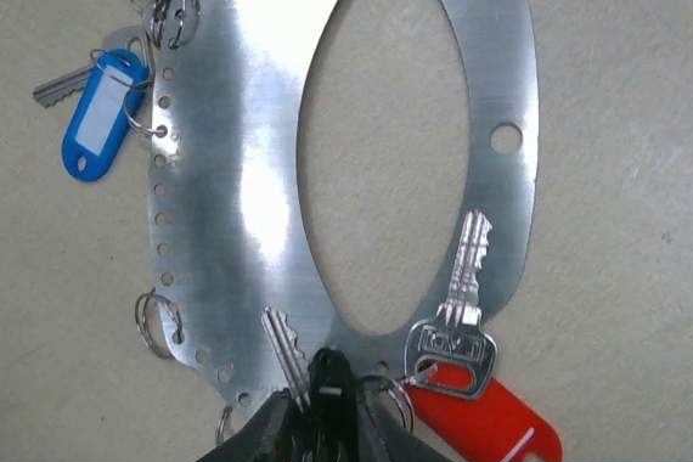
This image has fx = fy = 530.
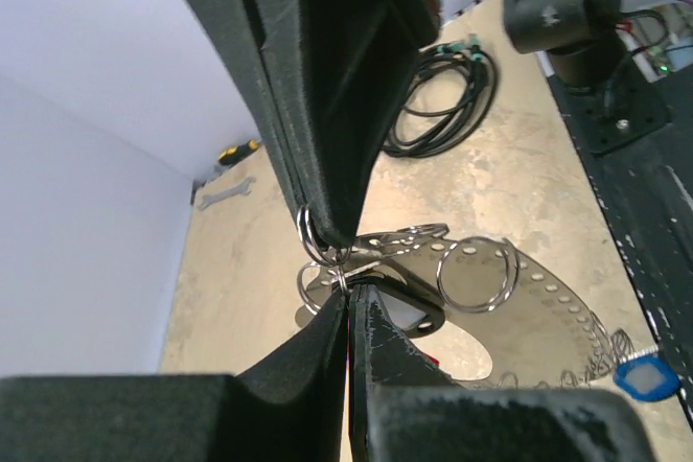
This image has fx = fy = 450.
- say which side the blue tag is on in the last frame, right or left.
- right
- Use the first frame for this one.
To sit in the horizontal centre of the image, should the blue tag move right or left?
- right
